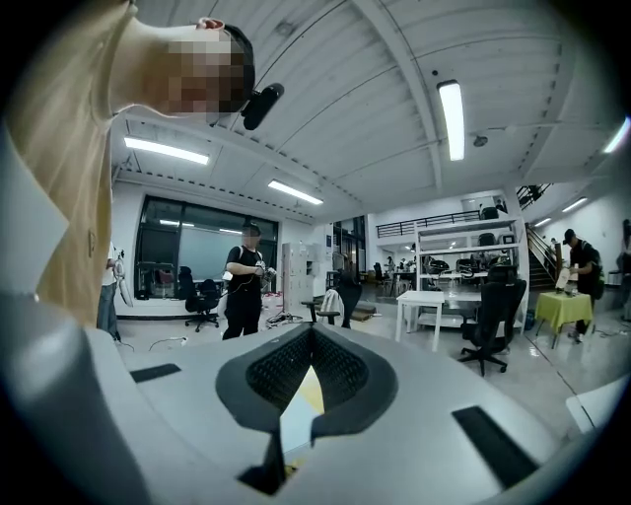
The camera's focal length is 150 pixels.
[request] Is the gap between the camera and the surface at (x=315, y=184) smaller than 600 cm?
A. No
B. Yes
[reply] B
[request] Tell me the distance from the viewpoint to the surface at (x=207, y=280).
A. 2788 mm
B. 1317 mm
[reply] A
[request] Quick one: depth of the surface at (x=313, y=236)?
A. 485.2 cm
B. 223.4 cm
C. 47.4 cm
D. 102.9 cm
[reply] A
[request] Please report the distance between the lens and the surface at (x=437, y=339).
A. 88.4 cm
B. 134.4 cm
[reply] B
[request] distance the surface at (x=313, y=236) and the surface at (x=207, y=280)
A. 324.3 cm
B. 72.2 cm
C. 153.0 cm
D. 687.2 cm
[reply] A
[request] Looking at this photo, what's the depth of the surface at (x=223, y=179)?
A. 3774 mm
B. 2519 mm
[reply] B
